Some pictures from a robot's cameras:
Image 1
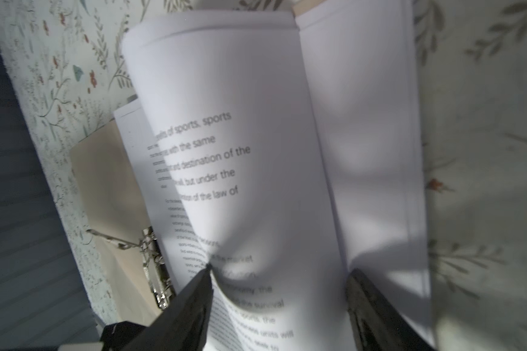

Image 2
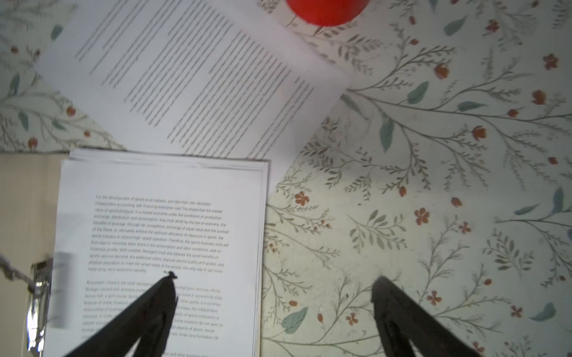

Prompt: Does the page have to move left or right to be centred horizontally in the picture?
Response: Right.

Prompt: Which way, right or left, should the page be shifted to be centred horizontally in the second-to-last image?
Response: Left.

